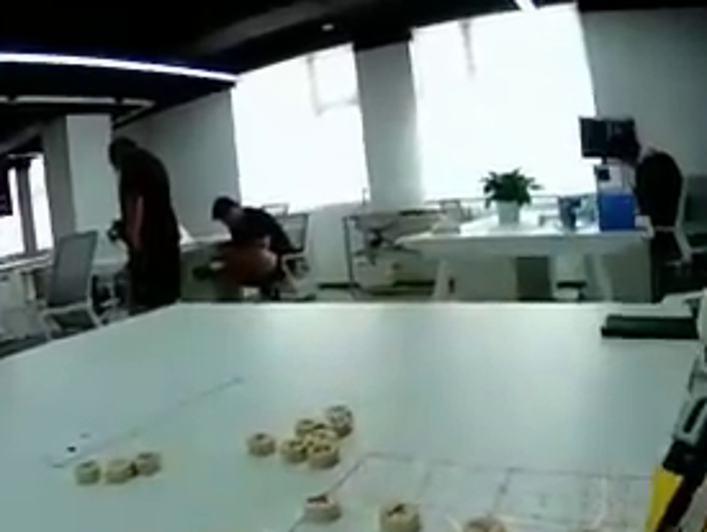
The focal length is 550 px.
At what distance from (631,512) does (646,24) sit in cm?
488.2

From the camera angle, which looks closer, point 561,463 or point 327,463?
point 561,463

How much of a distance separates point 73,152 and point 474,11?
185.08 inches

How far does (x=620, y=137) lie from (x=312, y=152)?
3022mm

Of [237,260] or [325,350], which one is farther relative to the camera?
[237,260]

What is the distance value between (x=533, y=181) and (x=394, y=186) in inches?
76.10

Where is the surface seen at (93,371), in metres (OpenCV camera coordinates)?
(-0.408, 0.161, 0.775)

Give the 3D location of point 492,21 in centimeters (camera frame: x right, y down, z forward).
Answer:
(127.7, -225.2, 452.6)

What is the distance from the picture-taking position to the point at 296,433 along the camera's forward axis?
19.06 inches

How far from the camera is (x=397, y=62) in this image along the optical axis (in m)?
4.957

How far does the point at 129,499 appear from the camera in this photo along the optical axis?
38.2cm

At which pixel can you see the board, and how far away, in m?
(512, 502), 0.338 m

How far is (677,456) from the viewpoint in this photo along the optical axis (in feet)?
0.899

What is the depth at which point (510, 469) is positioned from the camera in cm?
38.5

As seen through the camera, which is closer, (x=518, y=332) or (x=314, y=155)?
(x=518, y=332)

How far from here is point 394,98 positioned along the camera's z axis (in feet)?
16.425

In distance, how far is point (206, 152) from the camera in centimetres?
606.1

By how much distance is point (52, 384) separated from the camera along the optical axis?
0.720 m
